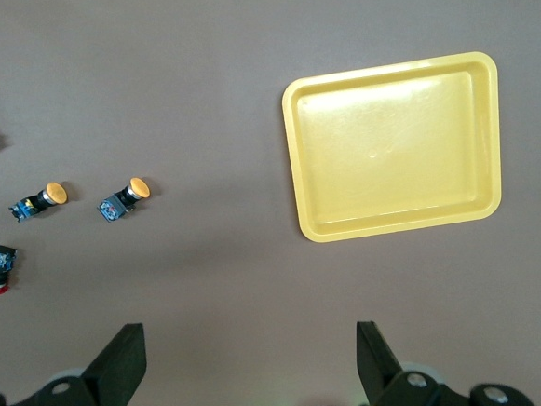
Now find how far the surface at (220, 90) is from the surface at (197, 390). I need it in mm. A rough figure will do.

552

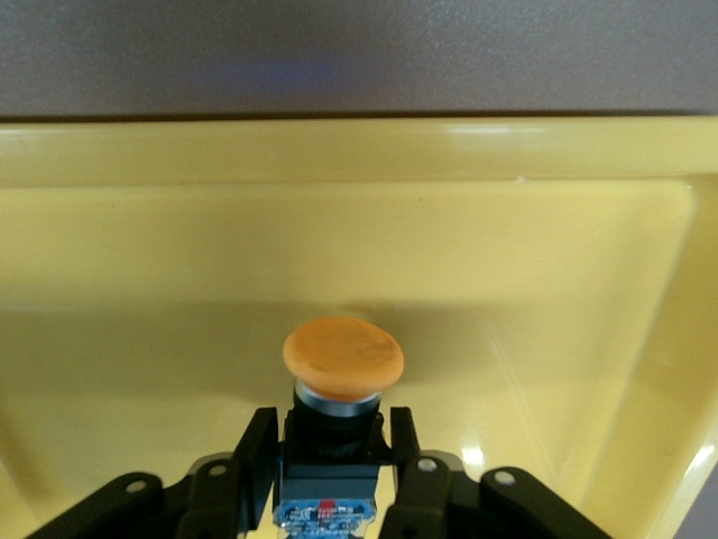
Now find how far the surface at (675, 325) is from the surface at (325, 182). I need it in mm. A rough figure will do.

143

